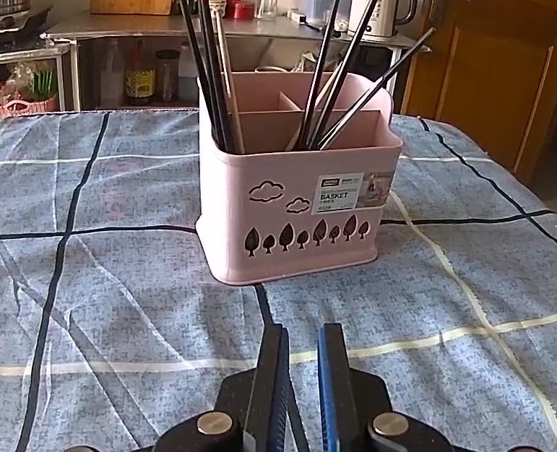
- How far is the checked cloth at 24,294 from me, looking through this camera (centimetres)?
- 30.3 centimetres
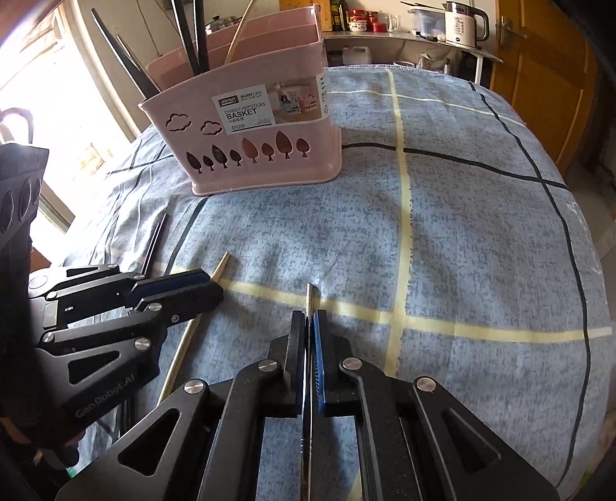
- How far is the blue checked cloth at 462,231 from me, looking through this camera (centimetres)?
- 13.3 centimetres
